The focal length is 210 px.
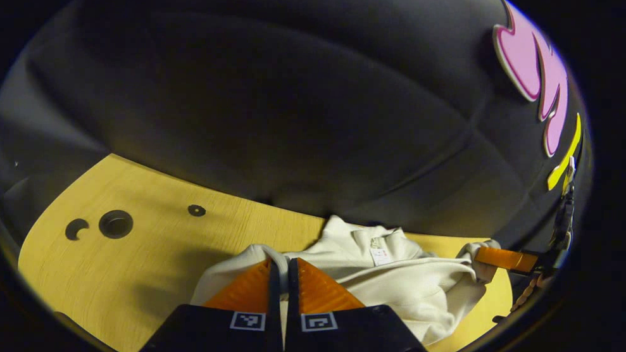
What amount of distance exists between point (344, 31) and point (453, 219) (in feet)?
1.214

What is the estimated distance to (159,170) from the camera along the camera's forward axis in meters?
0.237

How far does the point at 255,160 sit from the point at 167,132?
10.4 centimetres

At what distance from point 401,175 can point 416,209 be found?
103 millimetres

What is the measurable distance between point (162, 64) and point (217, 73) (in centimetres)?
5.3

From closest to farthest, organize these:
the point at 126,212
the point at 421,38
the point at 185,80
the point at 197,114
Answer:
the point at 421,38 < the point at 185,80 < the point at 197,114 < the point at 126,212

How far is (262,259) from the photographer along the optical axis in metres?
0.123

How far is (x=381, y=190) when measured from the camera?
232 mm

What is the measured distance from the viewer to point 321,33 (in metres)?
0.098

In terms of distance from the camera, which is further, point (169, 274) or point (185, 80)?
point (169, 274)

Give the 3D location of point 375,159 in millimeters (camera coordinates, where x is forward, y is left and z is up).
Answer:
(189, -61, 17)

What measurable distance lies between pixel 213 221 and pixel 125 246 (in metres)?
0.130

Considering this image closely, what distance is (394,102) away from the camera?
0.138 metres

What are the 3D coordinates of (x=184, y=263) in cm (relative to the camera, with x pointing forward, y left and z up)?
(17.6, 14.2, -11.7)

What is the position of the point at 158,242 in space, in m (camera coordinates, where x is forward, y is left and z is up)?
(0.179, 0.182, -0.095)

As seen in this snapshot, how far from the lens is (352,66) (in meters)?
0.117

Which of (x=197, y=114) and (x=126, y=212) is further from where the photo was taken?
(x=126, y=212)

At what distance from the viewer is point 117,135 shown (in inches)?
6.63

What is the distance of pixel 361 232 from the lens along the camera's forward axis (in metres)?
0.305

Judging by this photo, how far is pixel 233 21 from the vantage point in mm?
86

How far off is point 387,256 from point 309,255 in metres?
0.148

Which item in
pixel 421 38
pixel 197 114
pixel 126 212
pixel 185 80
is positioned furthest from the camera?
pixel 126 212
